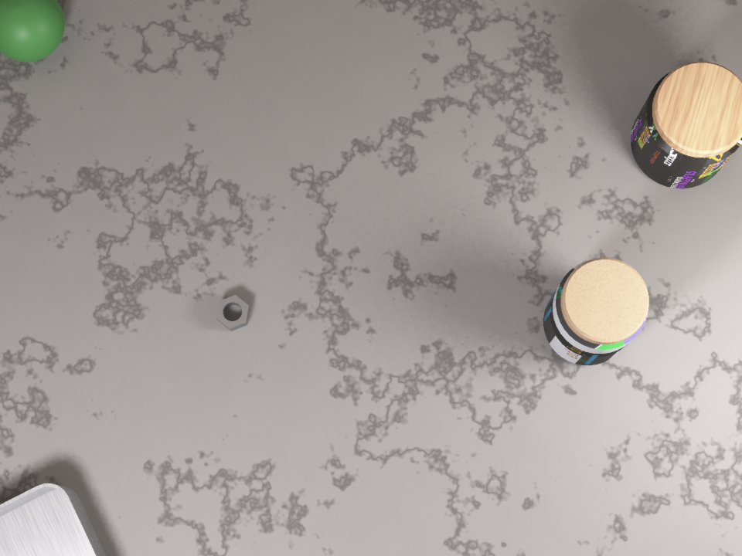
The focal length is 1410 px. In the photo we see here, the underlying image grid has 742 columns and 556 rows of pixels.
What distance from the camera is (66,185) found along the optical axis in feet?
4.03

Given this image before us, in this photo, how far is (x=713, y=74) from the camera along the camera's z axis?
113.5 cm

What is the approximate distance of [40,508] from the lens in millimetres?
1171

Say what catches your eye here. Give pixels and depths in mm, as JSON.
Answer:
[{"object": "nut", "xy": [228, 303], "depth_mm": 1195}]

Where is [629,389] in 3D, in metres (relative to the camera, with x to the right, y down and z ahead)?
(0.218, 0.094, 1.188)

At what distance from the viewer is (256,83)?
1246mm

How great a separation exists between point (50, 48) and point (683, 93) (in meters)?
0.54

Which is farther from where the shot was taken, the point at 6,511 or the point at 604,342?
the point at 6,511

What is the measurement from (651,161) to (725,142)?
7.7cm

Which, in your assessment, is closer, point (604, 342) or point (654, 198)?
point (604, 342)

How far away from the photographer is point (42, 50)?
121.2 cm

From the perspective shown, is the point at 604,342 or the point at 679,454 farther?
the point at 679,454

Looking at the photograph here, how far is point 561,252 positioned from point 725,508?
254 mm

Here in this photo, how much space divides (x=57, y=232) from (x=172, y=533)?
279mm

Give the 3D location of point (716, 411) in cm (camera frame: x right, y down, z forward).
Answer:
(29.1, 11.3, 118.4)

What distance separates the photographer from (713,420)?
118.2 centimetres

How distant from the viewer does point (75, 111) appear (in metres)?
1.24

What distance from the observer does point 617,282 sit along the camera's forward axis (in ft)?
3.57
